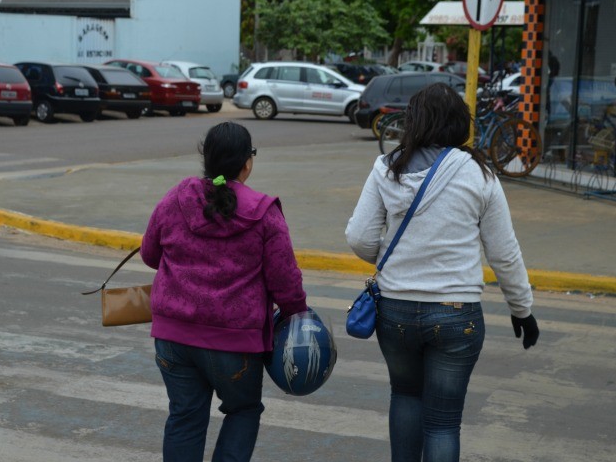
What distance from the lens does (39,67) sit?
2937 centimetres

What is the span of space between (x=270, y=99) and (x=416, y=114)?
27777 millimetres

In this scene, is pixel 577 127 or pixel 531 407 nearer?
pixel 531 407

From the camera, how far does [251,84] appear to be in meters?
31.2

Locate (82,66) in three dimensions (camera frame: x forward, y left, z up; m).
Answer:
(30.21, 6.17, 4.50)

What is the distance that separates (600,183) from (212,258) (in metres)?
11.3

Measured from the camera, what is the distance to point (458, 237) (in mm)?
3849

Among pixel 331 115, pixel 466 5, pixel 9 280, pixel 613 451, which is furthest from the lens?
pixel 331 115

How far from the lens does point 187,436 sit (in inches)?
151

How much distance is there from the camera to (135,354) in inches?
265

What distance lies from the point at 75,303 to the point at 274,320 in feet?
15.1

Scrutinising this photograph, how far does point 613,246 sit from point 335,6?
40.0 meters

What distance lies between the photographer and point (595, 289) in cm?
899

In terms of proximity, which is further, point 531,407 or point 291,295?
point 531,407

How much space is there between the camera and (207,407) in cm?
386

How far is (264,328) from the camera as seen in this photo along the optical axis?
3.80 meters

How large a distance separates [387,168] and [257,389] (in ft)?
2.94

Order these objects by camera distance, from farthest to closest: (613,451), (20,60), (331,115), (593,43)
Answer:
(20,60) → (331,115) → (593,43) → (613,451)

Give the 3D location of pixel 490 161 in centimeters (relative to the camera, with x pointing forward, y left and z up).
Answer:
(1571, -260, 99)

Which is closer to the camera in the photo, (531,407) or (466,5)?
(531,407)

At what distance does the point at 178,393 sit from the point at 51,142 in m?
19.9

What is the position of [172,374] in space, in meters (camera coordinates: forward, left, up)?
(3.80, 0.47, -0.49)

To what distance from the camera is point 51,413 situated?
556 centimetres
